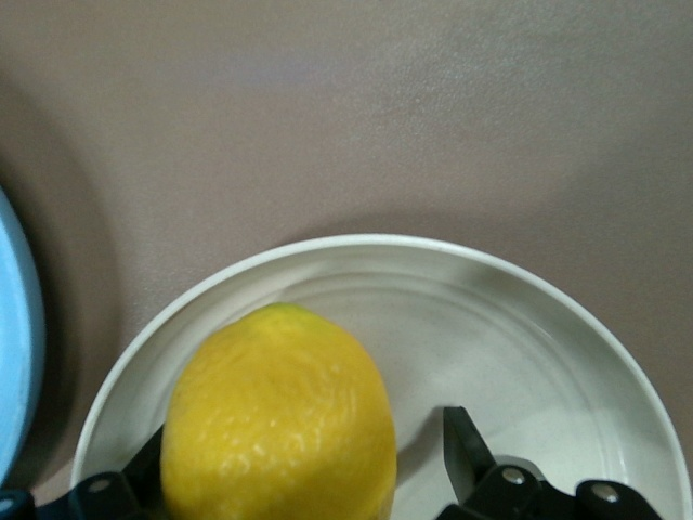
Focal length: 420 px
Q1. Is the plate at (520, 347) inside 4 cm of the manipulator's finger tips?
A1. no

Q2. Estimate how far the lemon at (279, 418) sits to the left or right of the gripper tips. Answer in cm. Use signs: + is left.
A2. +0.6

